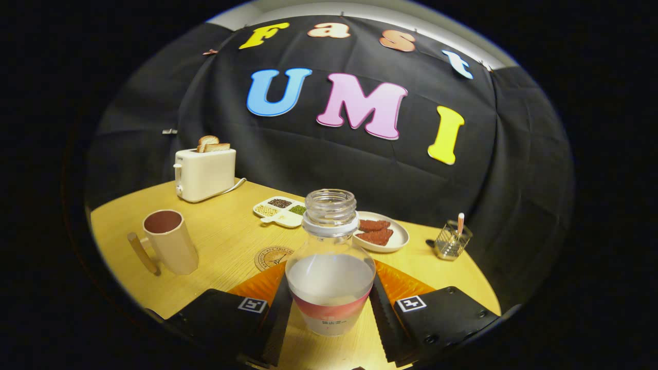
<question>What's the distance from my viewpoint to the surface at 254,222?</question>
<answer>0.379m</answer>
<question>Which one is more distant from the lens: the wooden table seen at 226,241 or the plate seen at 400,238?</question>
<answer>the plate</answer>
<question>What's the 3D distance the wooden table seen at 226,241 to the toaster seen at 204,173?</question>
<answer>0.253m</answer>
<question>Compare the toaster seen at 204,173 with the surface at 398,284: which one is closer to the camera?</question>
<answer>the surface at 398,284</answer>
<question>For this image, determine the depth of the surface at 342,264.</question>
<answer>0.090m</answer>
